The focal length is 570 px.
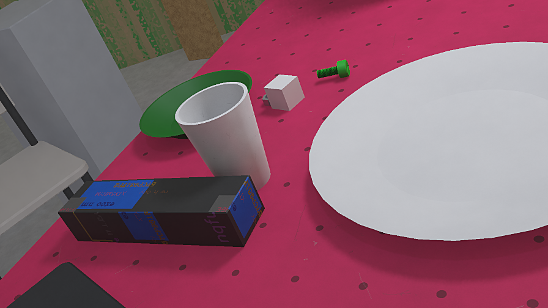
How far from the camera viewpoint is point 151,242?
495mm

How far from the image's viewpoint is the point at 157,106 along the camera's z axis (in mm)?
692

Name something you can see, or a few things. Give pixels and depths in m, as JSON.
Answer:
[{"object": "block", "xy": [284, 92], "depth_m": 0.599}, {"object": "cup", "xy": [226, 132], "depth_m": 0.464}, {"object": "box", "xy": [166, 211], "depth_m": 0.461}, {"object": "bolt", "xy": [338, 69], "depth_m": 0.618}]

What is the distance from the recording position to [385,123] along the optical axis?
0.516m

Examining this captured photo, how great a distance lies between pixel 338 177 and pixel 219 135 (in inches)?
4.07

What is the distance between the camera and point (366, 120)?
521 millimetres

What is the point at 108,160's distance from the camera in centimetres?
214.7

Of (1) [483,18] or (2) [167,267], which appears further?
(1) [483,18]

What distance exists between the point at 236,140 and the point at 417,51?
0.858 feet

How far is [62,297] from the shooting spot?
464 mm

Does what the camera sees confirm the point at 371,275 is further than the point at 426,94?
No

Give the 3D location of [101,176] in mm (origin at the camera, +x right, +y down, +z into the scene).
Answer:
(-193, 26, 633)

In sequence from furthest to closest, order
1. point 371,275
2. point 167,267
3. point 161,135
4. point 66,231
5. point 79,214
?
point 161,135 → point 66,231 → point 79,214 → point 167,267 → point 371,275

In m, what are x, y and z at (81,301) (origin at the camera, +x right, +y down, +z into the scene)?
(-0.154, 0.118, 0.452)

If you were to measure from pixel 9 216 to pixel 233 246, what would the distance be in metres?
1.411

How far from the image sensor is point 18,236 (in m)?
2.488

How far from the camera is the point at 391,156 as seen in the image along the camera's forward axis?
1.563 ft

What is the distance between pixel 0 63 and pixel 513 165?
1.915m
